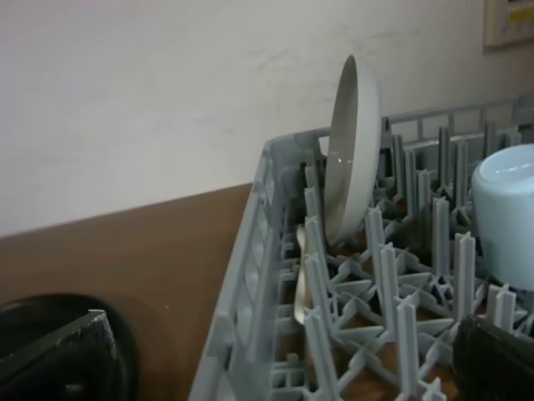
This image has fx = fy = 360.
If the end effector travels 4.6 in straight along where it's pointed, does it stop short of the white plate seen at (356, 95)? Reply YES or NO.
YES

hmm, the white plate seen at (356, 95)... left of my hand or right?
right

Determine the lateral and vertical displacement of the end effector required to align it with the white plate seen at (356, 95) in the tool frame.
right: 2.3 in, up: 1.0 in

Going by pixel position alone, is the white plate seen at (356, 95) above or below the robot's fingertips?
above

